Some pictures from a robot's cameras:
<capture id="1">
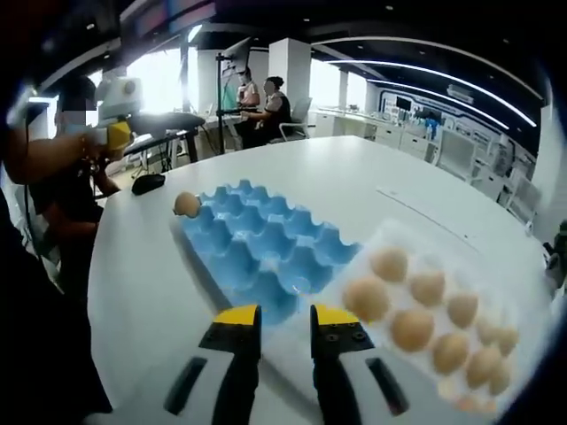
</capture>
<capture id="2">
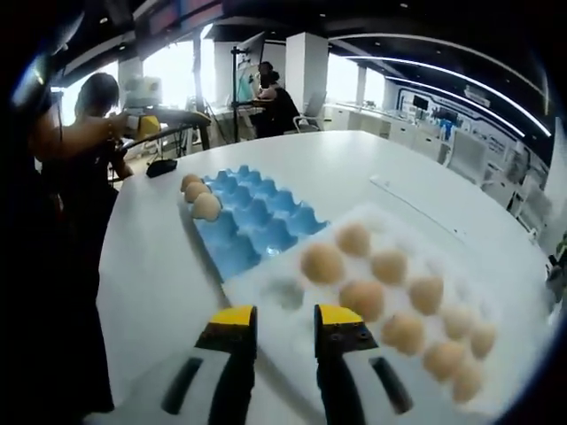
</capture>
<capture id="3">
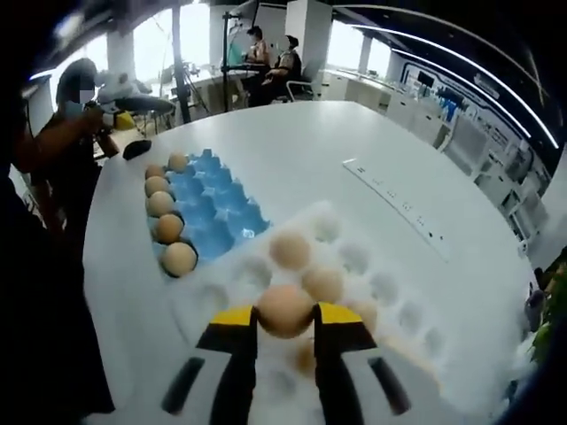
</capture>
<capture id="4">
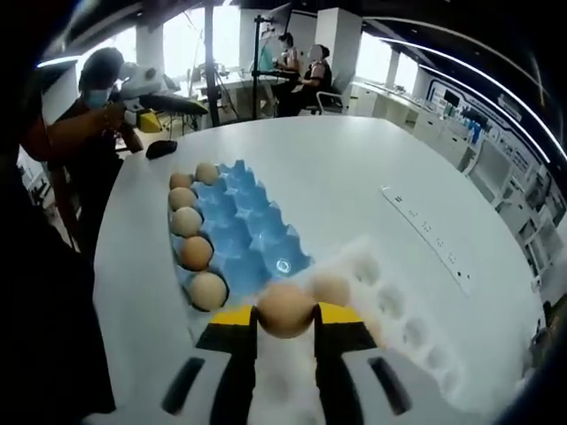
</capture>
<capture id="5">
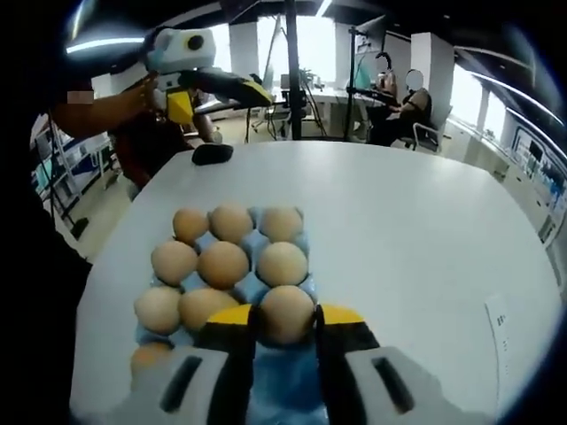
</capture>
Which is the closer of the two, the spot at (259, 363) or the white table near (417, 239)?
spot at (259, 363)
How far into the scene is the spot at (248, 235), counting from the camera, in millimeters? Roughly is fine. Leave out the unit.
170
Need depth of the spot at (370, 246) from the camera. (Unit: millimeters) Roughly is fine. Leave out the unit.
200
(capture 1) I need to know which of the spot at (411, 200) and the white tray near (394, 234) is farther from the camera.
spot at (411, 200)
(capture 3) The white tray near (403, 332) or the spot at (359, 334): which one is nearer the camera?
spot at (359, 334)
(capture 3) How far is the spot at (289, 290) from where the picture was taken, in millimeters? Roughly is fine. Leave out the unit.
115
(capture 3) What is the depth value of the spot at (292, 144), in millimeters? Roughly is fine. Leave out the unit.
426
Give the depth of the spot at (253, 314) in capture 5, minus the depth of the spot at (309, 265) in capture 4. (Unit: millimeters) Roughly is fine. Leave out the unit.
-92
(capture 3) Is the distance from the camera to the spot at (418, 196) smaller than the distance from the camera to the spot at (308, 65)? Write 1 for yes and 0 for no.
1
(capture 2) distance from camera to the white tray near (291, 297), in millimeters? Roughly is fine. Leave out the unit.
150
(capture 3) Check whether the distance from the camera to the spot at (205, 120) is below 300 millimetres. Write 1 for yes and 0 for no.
0
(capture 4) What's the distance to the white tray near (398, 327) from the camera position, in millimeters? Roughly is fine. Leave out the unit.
148
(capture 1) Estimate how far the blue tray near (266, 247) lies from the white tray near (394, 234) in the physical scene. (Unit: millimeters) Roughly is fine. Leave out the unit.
163
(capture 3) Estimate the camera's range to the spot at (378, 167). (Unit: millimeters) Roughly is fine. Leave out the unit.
396
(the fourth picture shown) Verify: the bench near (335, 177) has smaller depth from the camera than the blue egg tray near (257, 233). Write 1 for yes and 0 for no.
0
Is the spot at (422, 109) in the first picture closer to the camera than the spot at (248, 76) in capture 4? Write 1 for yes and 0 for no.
0
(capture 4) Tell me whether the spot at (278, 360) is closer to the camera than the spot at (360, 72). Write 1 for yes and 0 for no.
1
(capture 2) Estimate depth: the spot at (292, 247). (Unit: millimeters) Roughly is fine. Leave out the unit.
192
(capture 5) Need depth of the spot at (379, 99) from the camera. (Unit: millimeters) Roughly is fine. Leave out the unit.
1388
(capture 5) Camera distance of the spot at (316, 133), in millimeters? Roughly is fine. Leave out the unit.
2367
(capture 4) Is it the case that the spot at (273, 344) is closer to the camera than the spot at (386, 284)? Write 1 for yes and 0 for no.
1
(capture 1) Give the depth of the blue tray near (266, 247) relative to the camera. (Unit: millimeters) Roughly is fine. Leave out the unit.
202
